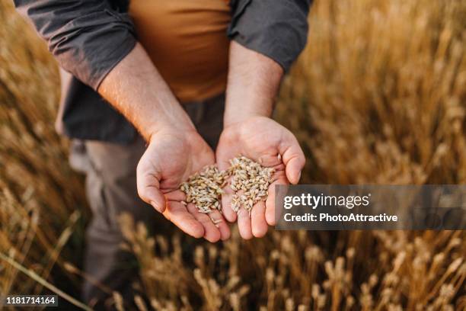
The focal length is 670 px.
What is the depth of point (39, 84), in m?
1.455
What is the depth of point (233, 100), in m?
1.036
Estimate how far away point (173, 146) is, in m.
0.961
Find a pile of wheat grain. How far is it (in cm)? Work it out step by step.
Position in the image: (239, 183)
Edge pixels: (183, 191), (272, 177)
Span in pixels = sqrt((272 - 183)**2 + (191 - 177)**2) = 90 px
True span ~ 13.5 cm
Distance from the camera = focal length * true span / span in pixels = 670 * 13.5 / 90 = 100.5 cm
